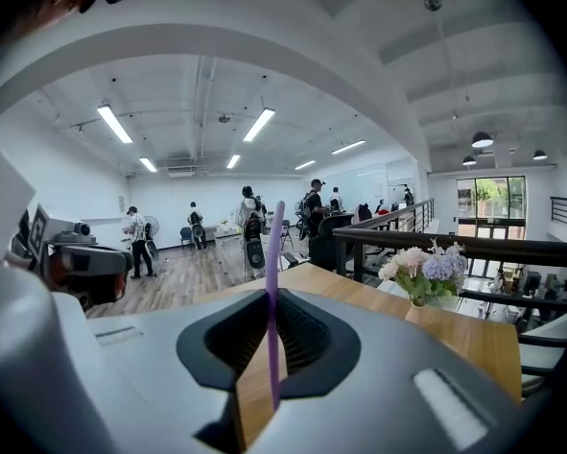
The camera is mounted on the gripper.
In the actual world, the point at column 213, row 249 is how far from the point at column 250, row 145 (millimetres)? About 3946 millimetres
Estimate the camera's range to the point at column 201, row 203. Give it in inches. About 205.3 inches
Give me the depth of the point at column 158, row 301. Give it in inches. About 68.2 inches
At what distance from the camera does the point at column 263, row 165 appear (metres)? About 5.921 metres
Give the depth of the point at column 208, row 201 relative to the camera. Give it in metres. About 5.315 metres
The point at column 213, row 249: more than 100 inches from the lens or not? Yes
